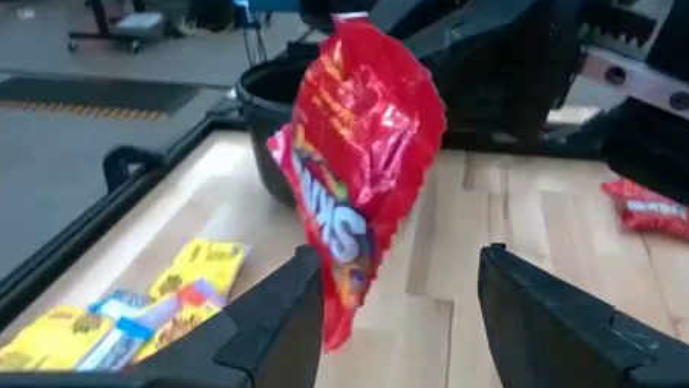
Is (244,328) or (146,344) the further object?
(146,344)

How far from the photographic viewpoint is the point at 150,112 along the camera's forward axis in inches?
114.48

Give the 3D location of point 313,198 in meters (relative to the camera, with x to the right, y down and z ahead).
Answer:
(-0.007, 0.001, 0.107)

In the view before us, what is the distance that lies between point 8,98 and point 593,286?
362.6 centimetres

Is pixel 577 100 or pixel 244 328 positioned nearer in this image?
pixel 244 328

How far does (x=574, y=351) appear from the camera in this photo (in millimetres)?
68

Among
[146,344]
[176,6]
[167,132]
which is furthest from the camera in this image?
[176,6]

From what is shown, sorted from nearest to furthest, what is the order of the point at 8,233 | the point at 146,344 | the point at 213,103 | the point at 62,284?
the point at 146,344
the point at 62,284
the point at 8,233
the point at 213,103

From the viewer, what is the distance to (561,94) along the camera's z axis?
16.1 cm

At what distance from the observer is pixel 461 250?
479mm

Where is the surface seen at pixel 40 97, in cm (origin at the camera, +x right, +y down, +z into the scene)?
(-191.6, -61.1, 314.5)

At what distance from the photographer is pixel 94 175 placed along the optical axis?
2319 mm

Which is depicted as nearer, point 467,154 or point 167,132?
point 467,154

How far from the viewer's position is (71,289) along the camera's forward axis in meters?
0.45

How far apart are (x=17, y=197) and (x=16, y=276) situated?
2.07 meters

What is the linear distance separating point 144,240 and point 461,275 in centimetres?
31.7

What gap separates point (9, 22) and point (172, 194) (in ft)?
17.45

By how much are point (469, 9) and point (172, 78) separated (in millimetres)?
3525

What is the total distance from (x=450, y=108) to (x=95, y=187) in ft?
7.75

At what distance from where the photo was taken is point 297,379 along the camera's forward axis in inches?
3.21

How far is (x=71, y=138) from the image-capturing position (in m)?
2.64

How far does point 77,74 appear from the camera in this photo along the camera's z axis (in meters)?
3.49

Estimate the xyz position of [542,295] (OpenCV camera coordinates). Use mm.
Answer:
(32, 16, 79)
